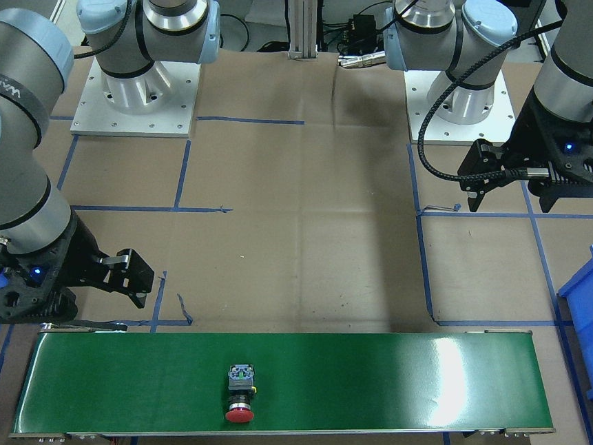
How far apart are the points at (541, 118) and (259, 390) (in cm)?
52.8
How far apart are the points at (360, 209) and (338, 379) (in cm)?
37.4
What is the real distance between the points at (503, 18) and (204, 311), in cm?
79.9
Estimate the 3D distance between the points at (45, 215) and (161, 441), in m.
0.444
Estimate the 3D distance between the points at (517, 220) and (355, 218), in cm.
33.6
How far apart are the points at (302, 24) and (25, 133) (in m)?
0.836
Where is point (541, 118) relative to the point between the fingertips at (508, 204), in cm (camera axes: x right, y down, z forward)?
-2.2, -6.6, -14.9
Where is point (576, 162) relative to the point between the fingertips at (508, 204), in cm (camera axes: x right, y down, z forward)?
-0.2, -2.0, -17.4
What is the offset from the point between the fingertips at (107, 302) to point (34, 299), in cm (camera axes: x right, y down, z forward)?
1.8, -2.1, -17.8
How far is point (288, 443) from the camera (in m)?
0.755
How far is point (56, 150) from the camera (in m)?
1.025
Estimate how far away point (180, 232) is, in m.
0.937
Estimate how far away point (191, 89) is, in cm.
111.6
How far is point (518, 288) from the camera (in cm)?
91.3
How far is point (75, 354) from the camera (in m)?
0.740
